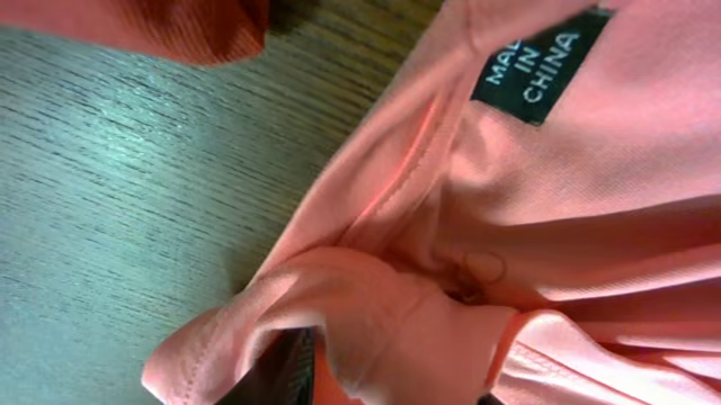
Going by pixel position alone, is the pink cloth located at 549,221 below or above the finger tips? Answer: In the image, the pink cloth located at 549,221 is above the finger tips.
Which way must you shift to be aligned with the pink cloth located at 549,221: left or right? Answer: Hmm, right.
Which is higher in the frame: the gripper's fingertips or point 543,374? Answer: The gripper's fingertips are higher in the frame.
